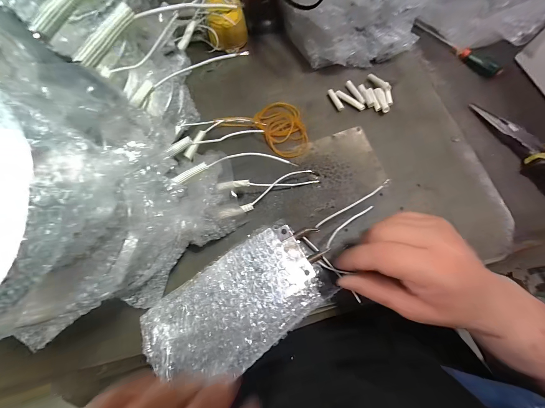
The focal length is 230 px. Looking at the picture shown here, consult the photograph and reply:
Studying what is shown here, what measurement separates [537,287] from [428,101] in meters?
1.287

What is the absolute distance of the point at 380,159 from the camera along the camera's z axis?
0.922ft

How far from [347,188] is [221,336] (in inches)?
7.84

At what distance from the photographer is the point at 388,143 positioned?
0.950ft

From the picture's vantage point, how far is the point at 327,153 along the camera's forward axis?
0.283 metres

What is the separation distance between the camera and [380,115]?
305mm

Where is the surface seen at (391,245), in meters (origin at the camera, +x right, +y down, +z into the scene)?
(0.086, 0.030, 0.167)

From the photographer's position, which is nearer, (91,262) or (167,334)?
(91,262)

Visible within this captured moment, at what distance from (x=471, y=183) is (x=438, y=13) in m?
0.287

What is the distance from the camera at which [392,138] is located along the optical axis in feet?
0.963

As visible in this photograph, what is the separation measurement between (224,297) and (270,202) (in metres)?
0.113

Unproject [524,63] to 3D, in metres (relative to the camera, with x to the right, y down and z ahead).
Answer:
(0.361, -0.201, 0.328)

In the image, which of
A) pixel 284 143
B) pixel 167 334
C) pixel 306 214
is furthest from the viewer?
pixel 284 143

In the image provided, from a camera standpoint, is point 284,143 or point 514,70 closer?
point 284,143

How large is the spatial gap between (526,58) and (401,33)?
18.7 cm

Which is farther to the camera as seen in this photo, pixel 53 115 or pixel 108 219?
pixel 108 219

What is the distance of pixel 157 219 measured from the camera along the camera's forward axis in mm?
164

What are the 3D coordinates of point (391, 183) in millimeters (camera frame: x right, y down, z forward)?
(141, -24, 271)

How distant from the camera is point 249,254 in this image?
0.220m

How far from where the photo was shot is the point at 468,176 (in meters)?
0.273

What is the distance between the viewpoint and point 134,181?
0.146 m

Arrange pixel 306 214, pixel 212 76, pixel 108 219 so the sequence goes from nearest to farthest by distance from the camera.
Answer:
pixel 108 219, pixel 306 214, pixel 212 76

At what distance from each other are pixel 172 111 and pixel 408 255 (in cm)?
25.6
